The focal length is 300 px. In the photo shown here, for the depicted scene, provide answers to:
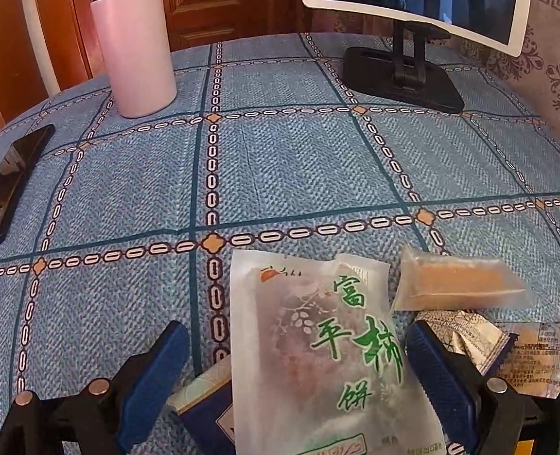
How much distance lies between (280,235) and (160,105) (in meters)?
0.190

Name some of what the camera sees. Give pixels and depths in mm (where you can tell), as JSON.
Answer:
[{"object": "red-edged packet", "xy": [546, 353]}, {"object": "clear wafer pack", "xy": [454, 285]}, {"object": "pink thermos", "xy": [129, 32], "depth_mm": 186}, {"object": "blue checked tablecloth", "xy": [299, 159], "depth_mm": 201}, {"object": "blue box", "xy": [206, 421], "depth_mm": 91}, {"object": "black stand", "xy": [412, 78], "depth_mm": 257}]

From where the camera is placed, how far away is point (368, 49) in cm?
34.1

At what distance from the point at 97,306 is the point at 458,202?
230 millimetres

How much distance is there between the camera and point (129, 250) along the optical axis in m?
0.157

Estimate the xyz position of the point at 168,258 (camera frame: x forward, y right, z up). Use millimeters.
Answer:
(153, -60, -16)

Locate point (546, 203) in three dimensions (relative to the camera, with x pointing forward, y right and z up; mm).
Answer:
(179, 226, 25)

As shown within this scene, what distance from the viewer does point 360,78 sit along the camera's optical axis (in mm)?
279

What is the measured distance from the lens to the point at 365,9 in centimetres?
21.4

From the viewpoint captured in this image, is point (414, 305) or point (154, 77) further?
point (154, 77)

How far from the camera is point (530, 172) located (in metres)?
0.201

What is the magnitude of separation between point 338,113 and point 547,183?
21.1cm

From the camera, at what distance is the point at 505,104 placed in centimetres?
28.0

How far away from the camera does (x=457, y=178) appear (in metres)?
0.190

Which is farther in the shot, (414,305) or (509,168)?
(509,168)

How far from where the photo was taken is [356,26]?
48.2cm

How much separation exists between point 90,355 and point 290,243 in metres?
0.122

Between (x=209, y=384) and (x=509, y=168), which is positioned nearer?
(x=209, y=384)
